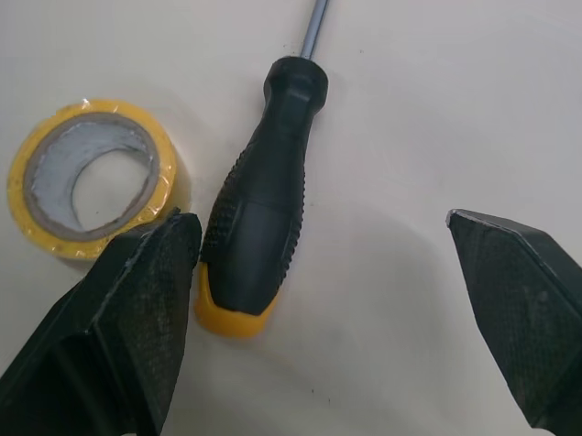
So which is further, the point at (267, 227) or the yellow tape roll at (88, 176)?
The yellow tape roll at (88, 176).
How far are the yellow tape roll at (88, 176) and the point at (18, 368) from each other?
~0.085m.
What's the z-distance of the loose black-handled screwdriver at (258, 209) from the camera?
~0.103m.
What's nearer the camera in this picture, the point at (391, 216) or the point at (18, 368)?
The point at (18, 368).
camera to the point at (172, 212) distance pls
~0.104m.
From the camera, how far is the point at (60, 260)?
~0.114m.
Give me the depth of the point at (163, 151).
~0.109m.
